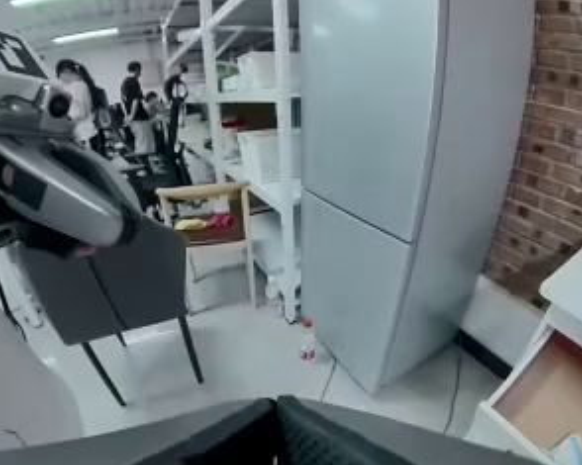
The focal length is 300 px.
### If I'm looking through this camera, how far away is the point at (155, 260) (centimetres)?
about 79.6 cm

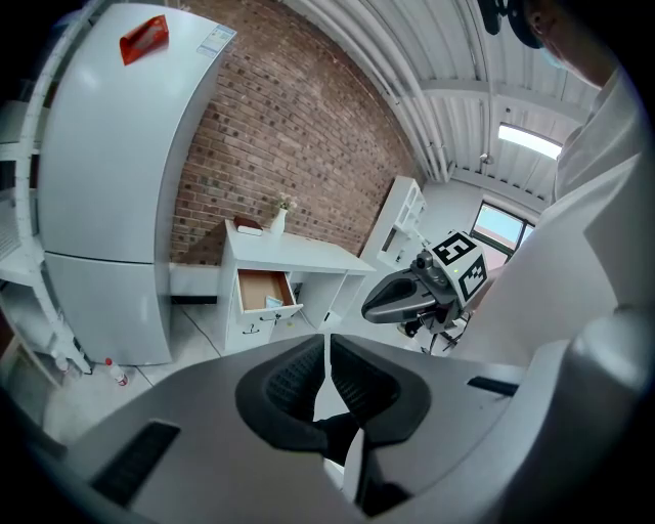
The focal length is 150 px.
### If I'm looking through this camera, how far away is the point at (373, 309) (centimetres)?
about 21.9 cm

